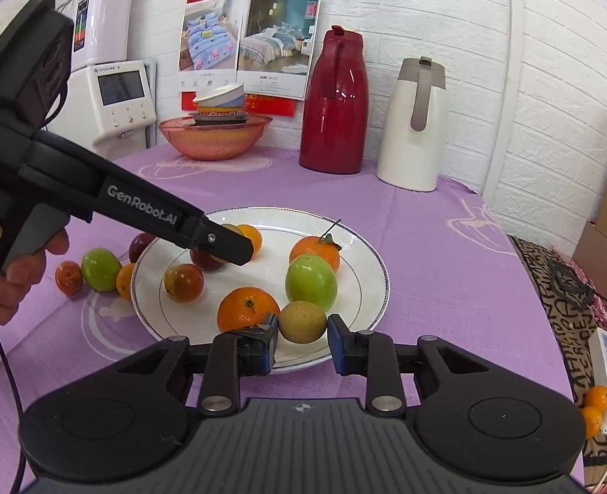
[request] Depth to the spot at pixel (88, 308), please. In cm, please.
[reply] Looks like 19.5 cm.
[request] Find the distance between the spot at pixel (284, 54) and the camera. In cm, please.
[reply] Approximately 56.2 cm.
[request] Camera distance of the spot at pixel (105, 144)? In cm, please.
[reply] That's 64.4 cm.
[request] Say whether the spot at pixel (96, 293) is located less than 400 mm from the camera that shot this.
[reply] Yep.
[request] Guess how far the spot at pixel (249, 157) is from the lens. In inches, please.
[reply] The depth is 24.4 in.
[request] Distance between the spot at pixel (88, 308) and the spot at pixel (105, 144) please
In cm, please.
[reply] It's about 67.9 cm.
